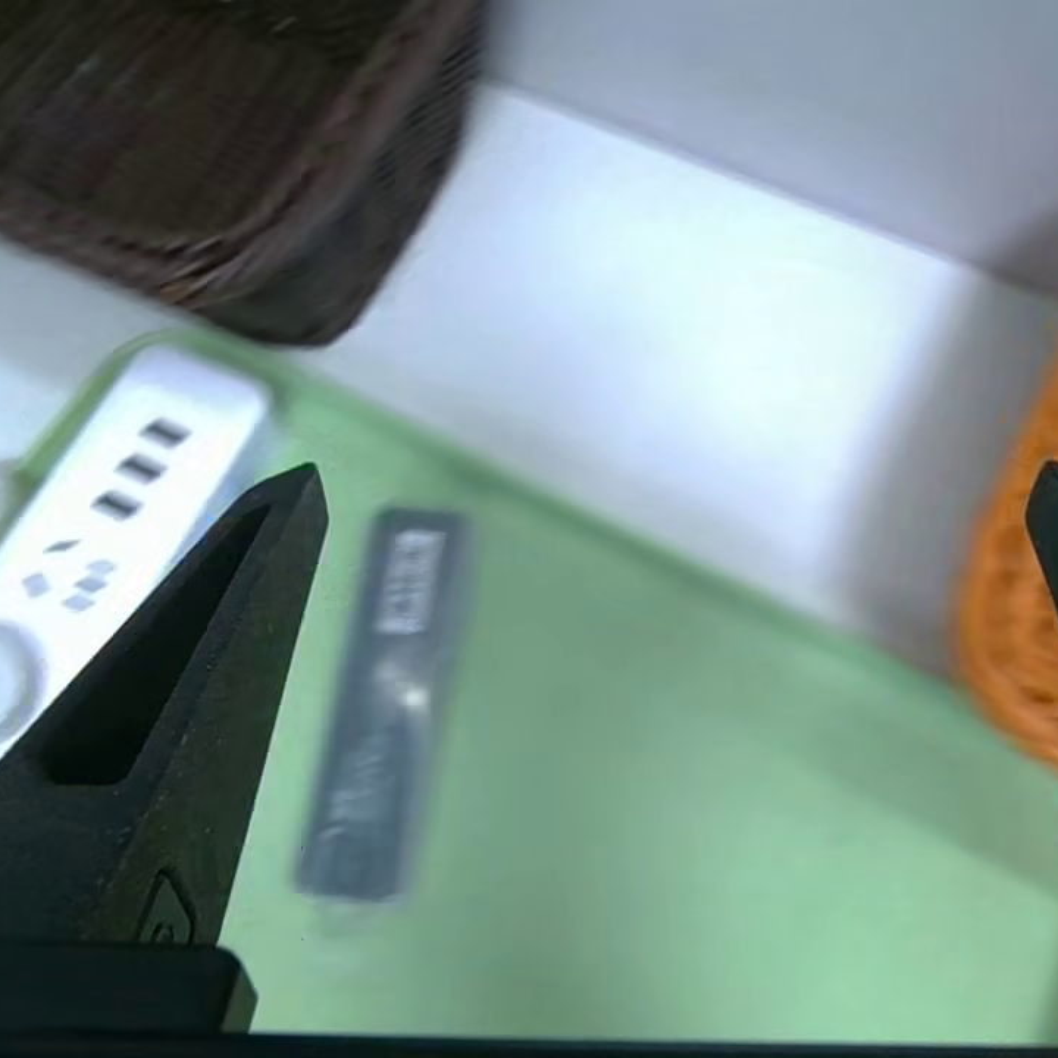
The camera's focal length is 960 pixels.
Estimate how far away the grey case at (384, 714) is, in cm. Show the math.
True size ≈ 12.9 cm
Endpoints: (349, 899), (425, 508)
Size in pixels = √((425 − 349)² + (899 − 508)²) = 398 px
Depth = focal length × true size ÷ size in pixels = 960 × 12.9 ÷ 398 = 31.1 cm
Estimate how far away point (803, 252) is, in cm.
38.1
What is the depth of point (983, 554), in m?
0.233
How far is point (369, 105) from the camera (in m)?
0.284
